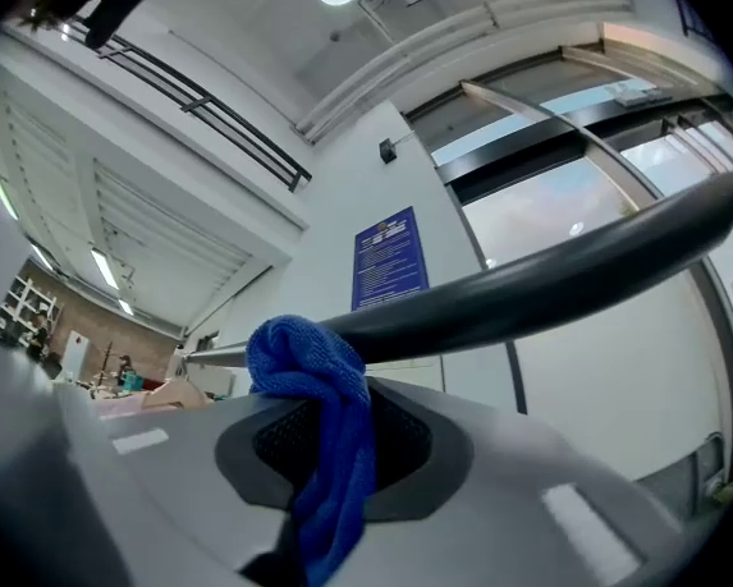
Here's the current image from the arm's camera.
camera-to-blue cloth located at (323, 438) distance - 84 millimetres
estimated depth of point (294, 136) - 2189 millimetres
measured distance the blue cloth located at (323, 438) to point (367, 429) - 23 millimetres
farther item, point (367, 429) vs point (211, 201) - point (211, 201)
